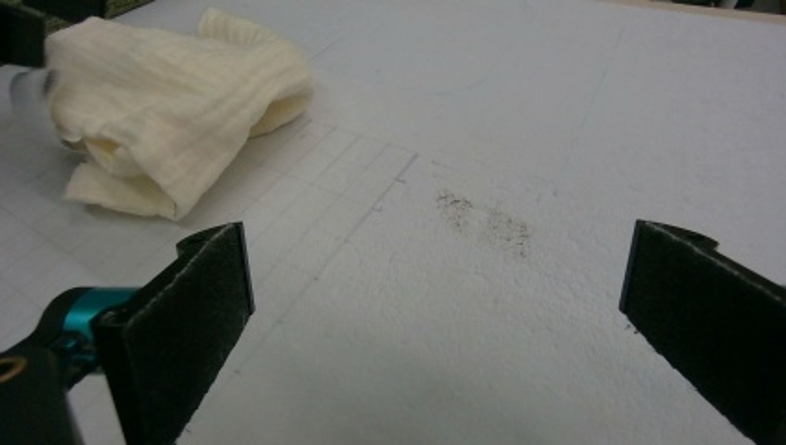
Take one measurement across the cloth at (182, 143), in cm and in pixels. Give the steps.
Actual span ≈ 9.0 cm
Edge pixels: (176, 34), (187, 212)
Apparent span = √((187 - 176)² + (212 - 34)²) = 178 px
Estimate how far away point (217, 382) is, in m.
0.149
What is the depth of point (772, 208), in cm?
18.7
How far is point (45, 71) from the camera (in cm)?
18.1
